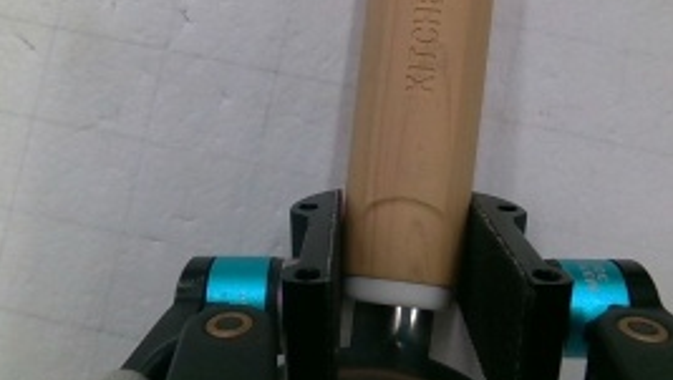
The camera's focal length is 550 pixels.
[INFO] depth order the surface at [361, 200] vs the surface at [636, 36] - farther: surface at [636, 36]
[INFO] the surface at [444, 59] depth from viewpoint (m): 0.09
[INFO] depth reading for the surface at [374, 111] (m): 0.09
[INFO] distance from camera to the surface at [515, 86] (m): 0.11
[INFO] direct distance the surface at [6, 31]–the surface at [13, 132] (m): 0.02
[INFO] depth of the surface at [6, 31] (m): 0.12
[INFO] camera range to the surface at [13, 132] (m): 0.11
